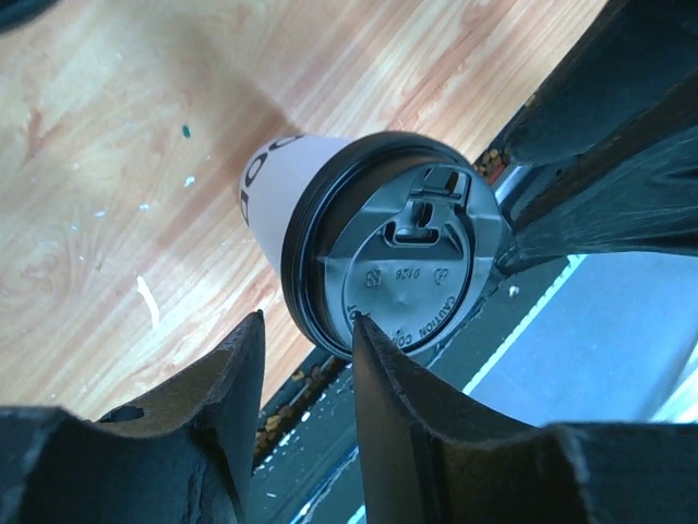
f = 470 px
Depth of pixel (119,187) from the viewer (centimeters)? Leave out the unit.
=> 23
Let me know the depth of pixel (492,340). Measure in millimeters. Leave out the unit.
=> 405
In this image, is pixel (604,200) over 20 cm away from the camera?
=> no
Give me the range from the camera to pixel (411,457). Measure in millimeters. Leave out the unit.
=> 63
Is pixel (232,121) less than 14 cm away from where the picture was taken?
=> no
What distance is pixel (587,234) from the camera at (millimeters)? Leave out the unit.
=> 118
